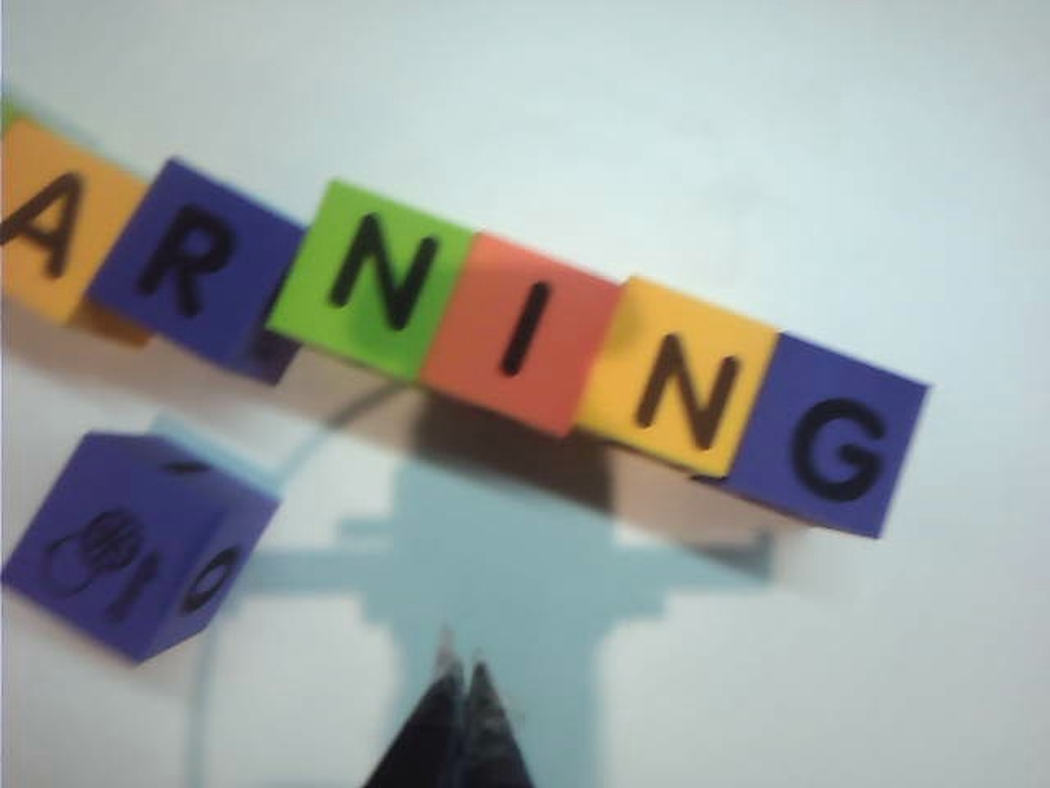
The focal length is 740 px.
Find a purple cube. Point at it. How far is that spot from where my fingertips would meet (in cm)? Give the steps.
Where the fingertips would meet: pixel (464, 682), depth ≈ 9.6 cm
Purple cube: pixel (194, 270), depth ≈ 23.9 cm
Ahead = object depth - fingertip depth = 23.9 - 9.6 = 14.3 cm
Right of the fingertips ≈ -9.9 cm
Down from the fingertips ≈ -7.6 cm
Distance = √(ahead² + right² + down²) = √(14.3² + (-9.9)² + (-7.6)²) = 19.0 cm
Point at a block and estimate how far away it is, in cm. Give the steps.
Pixel: (136, 545)
Edge pixels: (86, 631), (188, 453)
Apparent span = √((188 - 86)² + (631 - 453)²) = 205 px
Real span ≈ 6.5 cm
Distance = focal length · real span / apparent span = 740 · 6.5 / 205 = 23.5 cm
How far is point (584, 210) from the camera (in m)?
0.30
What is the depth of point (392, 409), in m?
0.29
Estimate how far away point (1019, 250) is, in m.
0.30
